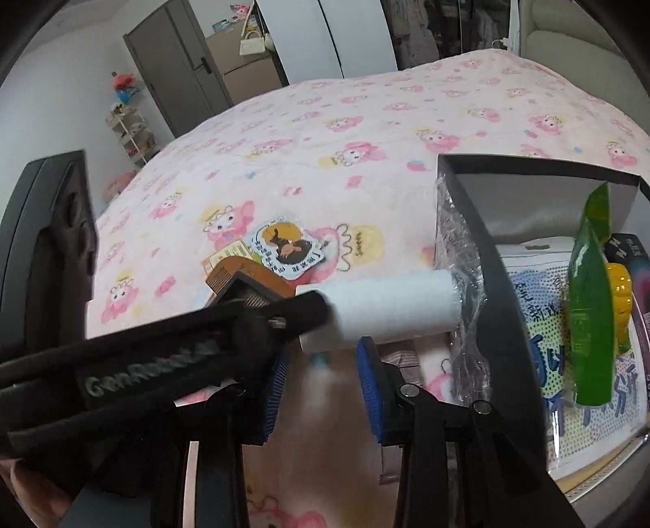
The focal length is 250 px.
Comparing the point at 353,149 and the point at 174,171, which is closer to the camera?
the point at 353,149

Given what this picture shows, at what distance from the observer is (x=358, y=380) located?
164 millimetres

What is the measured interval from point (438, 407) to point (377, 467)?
0.101 metres

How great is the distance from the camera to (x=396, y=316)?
0.449ft

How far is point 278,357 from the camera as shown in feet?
0.333

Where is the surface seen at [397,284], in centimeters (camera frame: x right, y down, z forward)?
(4.5, 0.4, 14.3)

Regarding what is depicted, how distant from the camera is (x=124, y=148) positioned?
5.199ft

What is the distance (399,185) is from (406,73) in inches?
34.68

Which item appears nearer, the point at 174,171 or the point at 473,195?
the point at 473,195

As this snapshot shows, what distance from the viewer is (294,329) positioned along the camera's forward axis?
0.370ft

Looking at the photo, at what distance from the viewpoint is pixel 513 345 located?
2.72 inches

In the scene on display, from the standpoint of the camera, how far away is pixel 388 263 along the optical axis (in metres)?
0.214

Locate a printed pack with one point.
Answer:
(540, 325)

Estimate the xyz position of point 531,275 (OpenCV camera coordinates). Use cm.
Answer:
(15.6, -0.1, 13.8)

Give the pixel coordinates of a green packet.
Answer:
[589,309]

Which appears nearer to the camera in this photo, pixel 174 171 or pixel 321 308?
pixel 321 308

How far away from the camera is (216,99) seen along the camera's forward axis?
1859 mm

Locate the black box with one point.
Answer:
(528,171)

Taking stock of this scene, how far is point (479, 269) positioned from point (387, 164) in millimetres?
258

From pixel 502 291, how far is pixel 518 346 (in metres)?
0.024
